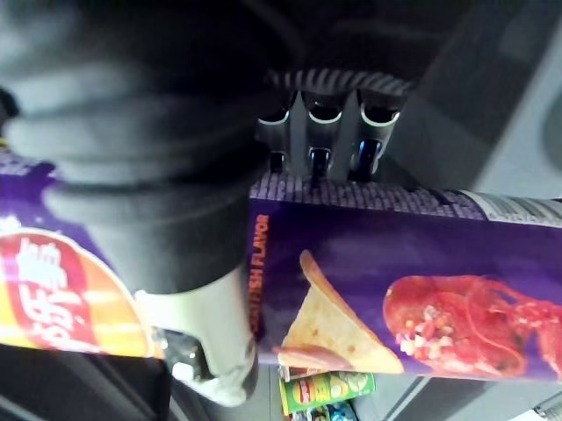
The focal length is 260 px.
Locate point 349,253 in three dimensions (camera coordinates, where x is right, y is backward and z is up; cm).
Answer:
(2.5, -8.7, -1.1)

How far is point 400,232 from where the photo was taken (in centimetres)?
8.9

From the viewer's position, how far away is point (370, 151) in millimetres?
121

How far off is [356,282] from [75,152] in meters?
0.080

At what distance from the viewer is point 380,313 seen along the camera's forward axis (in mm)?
86

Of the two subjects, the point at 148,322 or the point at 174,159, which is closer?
the point at 174,159

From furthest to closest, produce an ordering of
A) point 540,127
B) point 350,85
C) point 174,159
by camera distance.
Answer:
point 540,127, point 350,85, point 174,159

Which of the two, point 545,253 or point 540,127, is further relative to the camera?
point 540,127

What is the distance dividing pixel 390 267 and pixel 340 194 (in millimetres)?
30

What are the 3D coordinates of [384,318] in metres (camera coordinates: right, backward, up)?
(0.036, -0.086, -0.032)

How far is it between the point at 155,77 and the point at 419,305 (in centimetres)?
9.3

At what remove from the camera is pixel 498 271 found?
8.6cm

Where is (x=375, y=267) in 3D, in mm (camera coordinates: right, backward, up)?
(33, -86, -15)

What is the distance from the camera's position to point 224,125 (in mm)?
49

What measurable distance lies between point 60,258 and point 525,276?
0.148 metres

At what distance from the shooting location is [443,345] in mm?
86

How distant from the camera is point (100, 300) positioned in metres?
0.084

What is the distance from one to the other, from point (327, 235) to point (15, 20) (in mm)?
81

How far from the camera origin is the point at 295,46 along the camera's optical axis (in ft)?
0.204

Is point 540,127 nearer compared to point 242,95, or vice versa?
point 242,95

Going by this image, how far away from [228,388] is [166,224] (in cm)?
5.6

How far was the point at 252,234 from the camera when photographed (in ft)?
0.285

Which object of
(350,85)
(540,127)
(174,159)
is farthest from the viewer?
(540,127)
